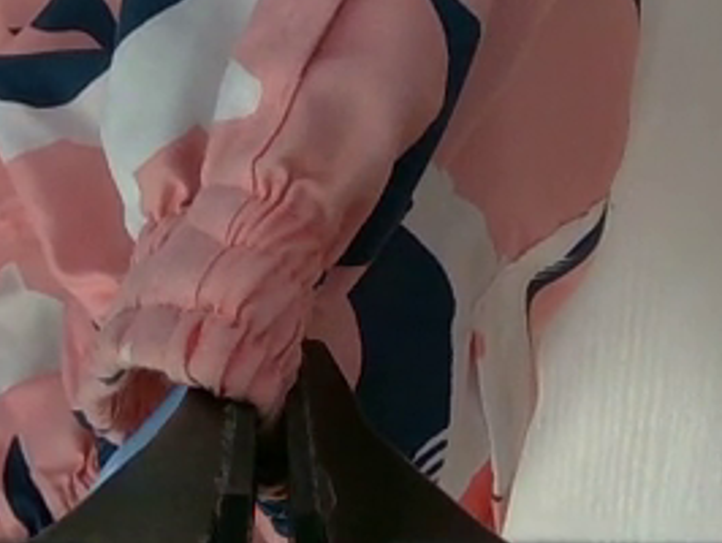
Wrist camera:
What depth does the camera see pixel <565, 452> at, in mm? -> 340 millimeters
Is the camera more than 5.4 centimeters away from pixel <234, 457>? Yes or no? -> yes
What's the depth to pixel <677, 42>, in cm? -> 30.6 centimeters
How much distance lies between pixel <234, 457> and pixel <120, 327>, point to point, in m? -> 0.026 meters
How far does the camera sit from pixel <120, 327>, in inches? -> 4.9 inches
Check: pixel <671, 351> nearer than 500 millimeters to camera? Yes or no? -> yes
